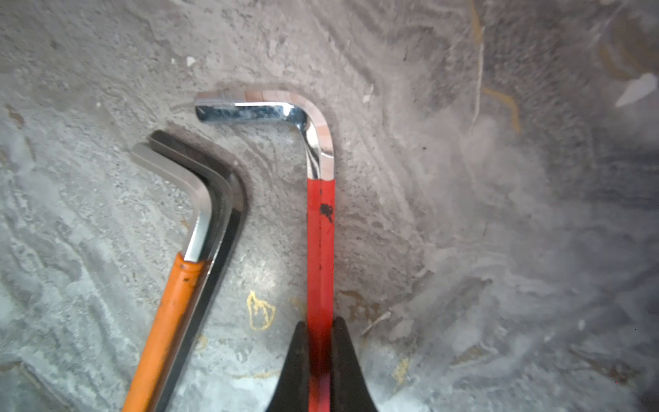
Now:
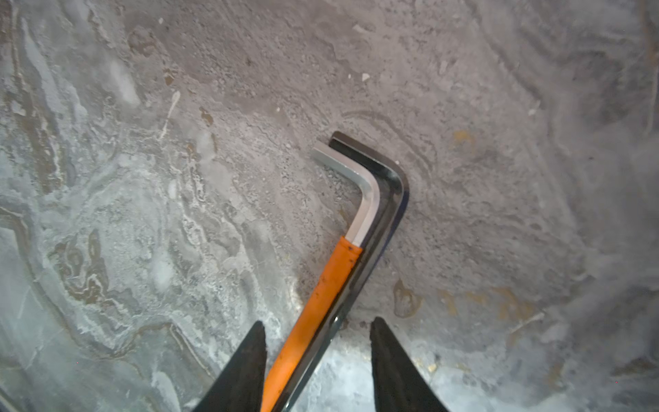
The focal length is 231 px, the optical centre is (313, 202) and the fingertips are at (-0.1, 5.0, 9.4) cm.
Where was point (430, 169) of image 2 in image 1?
[270, 168]
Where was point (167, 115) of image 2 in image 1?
out of view
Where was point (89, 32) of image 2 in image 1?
out of view
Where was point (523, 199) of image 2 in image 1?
[363, 196]
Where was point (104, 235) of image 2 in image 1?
out of view
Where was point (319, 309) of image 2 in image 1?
[165, 334]
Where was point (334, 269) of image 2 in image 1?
[171, 290]
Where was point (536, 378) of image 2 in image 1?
[387, 375]
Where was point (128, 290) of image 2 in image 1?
out of view
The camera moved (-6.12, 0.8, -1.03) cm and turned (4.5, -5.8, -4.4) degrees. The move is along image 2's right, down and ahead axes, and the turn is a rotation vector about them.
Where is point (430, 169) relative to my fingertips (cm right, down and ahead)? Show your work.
In image 1: (270, 168)
Lens distortion: small
Corrected for the turn = (270, 168) rotated by (-4.5, 5.8, 4.4) degrees = (296, 184)
Parallax in x = 296 - 430 = -134 px
Pixels from centre = 296 - 313 = -17 px
Depth = (focal length * move right - pixels from centre * move ahead) / parallax = (231 * (-6.12) - (-17) * (-1.03)) / (-134) = (-1413.72 - 17.51) / (-134) = -1431.23 / (-134) = 10.7 cm
Right of the camera = (x - centre x) * depth / focal length = (430 - 313) * 10.7 / 231 = 5.4 cm
Down from the camera = (y - centre y) * depth / focal length = (169 - 202) * 10.7 / 231 = -1.5 cm
Offset = (right, down, depth) - fingertips = (5.4, -1.5, 10.7) - (-0.1, 5.0, 9.4) = (5.5, -6.5, 1.3) cm
Between the fingers? no
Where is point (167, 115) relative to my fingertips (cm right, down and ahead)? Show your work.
In image 1: out of view, so can't triangulate
Depth by eye ≈ 13.8 cm
Right of the camera ≈ -8.7 cm
Down from the camera ≈ -4.9 cm
Offset = (right, down, depth) - fingertips = (-8.7, -4.9, 13.8) - (-0.1, 5.0, 9.4) = (-8.6, -9.9, 4.4) cm
Between the fingers? no
